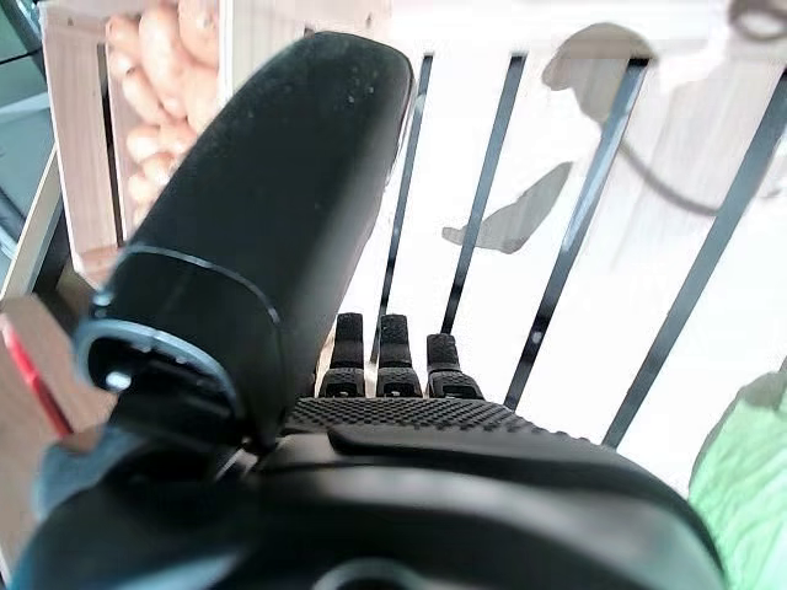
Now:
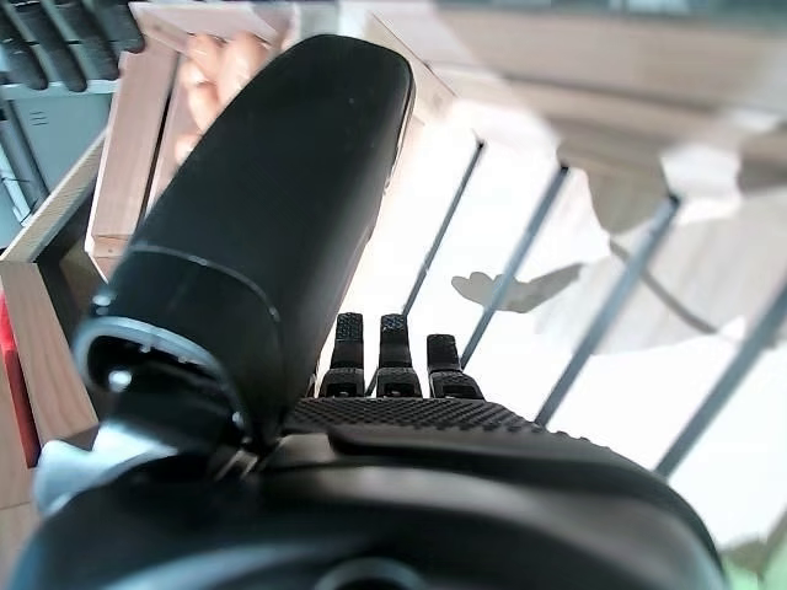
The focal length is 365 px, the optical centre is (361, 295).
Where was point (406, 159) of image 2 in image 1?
hidden
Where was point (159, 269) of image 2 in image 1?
on the gripper
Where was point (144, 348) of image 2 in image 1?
on the gripper
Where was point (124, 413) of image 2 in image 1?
on the gripper
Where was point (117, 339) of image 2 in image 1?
on the gripper
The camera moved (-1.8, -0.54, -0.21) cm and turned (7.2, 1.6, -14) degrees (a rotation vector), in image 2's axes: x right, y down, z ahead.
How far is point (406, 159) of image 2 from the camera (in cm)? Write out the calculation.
Same point in image 1: hidden, so can't triangulate
Depth by eye ≈ 33.9 cm
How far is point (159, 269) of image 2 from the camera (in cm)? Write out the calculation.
Same point in image 1: it moves with the camera, so can't triangulate
Depth by eye ≈ 4.7 cm
